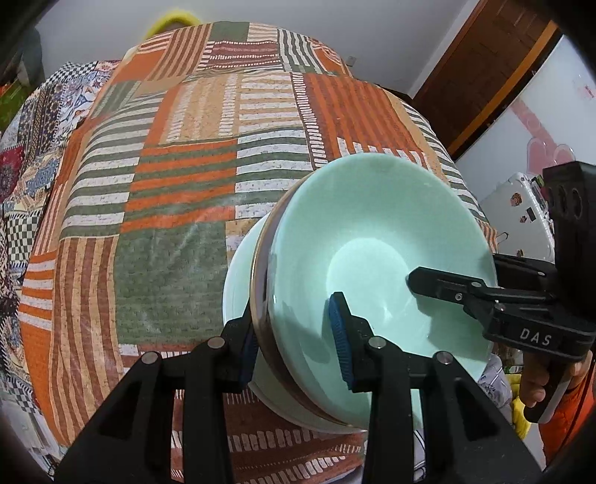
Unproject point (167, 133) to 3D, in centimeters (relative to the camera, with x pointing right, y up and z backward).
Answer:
(-16.1, 13.2, -22.6)

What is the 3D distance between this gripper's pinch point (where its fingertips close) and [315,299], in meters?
0.015

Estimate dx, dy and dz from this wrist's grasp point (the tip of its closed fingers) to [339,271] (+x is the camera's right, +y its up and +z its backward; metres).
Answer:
(0.025, 0.016, -0.004)

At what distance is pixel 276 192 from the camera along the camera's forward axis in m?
0.204

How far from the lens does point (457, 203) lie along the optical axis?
12.5 centimetres

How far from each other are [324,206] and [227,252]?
0.100 meters

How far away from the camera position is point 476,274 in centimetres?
12.2

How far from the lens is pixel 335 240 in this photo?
0.134m

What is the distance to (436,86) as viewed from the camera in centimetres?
148.1

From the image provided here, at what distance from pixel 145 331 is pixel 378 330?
177 mm

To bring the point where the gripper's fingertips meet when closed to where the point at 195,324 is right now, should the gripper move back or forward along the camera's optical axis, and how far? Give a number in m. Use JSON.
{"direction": "forward", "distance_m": 0.026}

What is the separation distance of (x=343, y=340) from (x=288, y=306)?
2.7 centimetres

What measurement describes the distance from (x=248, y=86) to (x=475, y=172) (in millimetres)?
1352

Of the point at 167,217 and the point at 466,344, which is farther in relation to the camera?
the point at 167,217

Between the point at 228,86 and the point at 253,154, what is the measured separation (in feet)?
0.507

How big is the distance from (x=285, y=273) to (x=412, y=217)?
0.101 m

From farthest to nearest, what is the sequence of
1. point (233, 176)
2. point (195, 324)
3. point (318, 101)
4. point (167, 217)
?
point (318, 101) → point (233, 176) → point (167, 217) → point (195, 324)

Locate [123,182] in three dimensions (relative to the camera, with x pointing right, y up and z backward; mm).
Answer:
(-190, 63, -190)

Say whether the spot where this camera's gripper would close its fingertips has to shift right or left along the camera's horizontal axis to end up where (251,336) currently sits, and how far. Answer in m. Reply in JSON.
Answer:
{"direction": "left", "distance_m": 0.019}

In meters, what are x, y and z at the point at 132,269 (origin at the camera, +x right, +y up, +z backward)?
(-0.144, -0.025, -0.159)

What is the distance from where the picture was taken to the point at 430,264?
5.69 inches

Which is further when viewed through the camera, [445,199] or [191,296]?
[191,296]

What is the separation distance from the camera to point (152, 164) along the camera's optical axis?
0.206 m

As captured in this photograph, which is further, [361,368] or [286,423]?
[286,423]

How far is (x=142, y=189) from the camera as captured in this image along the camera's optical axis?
0.192 meters

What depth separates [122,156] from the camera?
200 millimetres

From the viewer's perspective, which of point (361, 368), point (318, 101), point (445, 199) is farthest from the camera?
point (318, 101)
